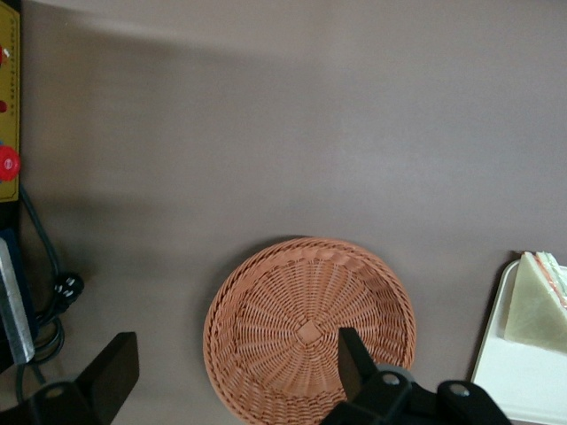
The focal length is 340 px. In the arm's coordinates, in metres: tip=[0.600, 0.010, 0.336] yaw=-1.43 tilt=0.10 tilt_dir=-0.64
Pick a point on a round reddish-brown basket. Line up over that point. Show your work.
Round reddish-brown basket: pixel (278, 312)
Going straight down, the gripper lands at: (259, 231)
Error right in the image ≈ 0.025 m
Error up in the image ≈ -0.119 m
Image right, in the arm's axes = (cos(yaw), sin(yaw)) = (cos(-1.43), sin(-1.43)) = (0.140, -0.990)
Image up, in the arm's axes = (-sin(yaw), cos(yaw)) = (0.990, 0.140)
Move = error right × image right + error up × image up = 0.025 × (0.140, -0.990) + (-0.119) × (0.990, 0.140) = (-0.114, -0.041) m
New position = tip + move = (0.600, 0.010) + (-0.114, -0.041) = (0.486, -0.031) m
Distance to move = √((-0.114)² + (-0.041)²) = 0.121 m
Lined up before moving (within 0.02 m)? 0.121 ≥ 0.02, so no
